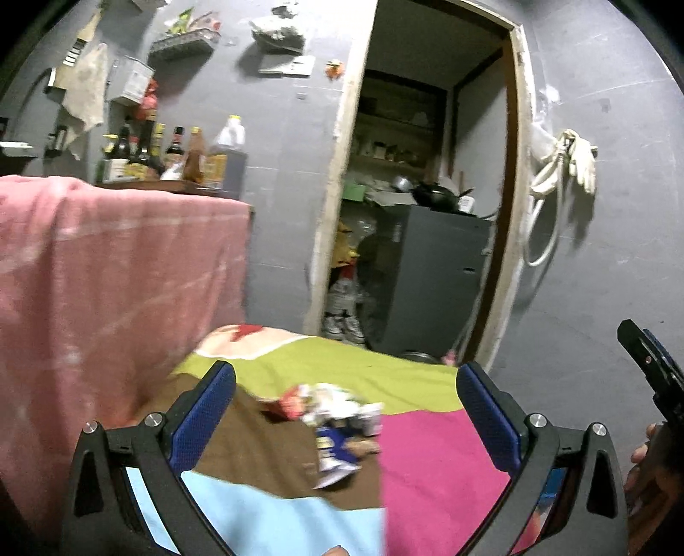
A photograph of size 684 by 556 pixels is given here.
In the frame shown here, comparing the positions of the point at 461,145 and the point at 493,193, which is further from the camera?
the point at 461,145

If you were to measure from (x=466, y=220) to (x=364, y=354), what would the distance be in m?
1.028

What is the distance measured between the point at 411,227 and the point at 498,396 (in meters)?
1.143

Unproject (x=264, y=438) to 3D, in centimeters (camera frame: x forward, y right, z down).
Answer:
(23.4, -8.3, 15.7)

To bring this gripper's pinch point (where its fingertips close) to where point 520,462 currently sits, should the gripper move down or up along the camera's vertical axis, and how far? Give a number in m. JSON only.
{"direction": "down", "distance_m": 0.017}

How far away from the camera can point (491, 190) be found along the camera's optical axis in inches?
49.13

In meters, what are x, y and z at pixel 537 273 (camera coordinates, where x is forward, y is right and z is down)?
(0.838, 0.772, -0.060)

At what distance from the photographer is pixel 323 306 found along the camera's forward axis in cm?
87.8

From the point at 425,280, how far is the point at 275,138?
91.0 centimetres

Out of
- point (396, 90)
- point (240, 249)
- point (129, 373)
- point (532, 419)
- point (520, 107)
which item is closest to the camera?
point (532, 419)

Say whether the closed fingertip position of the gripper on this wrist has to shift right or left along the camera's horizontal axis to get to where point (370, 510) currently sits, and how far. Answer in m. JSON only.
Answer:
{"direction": "right", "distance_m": 0.024}

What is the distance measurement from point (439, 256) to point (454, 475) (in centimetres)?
111.0

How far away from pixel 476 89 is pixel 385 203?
1154 millimetres

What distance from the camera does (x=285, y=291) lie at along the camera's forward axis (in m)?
0.815

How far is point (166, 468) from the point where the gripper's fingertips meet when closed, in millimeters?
99

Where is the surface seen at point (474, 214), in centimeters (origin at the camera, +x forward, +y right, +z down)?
(142.9, 80.8, -45.9)

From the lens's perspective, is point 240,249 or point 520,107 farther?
point 520,107

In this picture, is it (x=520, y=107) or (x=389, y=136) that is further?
(x=389, y=136)

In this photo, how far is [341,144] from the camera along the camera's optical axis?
0.717 metres

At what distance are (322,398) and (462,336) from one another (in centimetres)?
124.4

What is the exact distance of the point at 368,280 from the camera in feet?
5.442

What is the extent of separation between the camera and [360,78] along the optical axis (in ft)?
2.191

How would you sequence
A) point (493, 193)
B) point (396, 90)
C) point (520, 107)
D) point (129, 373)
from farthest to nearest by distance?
point (396, 90) → point (493, 193) → point (520, 107) → point (129, 373)

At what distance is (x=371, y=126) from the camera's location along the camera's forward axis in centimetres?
182.3

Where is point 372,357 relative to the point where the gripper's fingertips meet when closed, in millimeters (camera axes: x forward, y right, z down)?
(316, 51, 85)

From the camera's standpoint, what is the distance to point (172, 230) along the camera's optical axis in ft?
0.996

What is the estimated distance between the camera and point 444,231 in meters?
1.174
